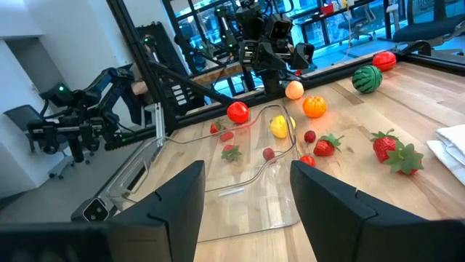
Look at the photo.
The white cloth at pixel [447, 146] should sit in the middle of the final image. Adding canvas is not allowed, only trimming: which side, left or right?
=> Left.
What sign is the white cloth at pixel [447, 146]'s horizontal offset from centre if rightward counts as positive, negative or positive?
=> Positive.
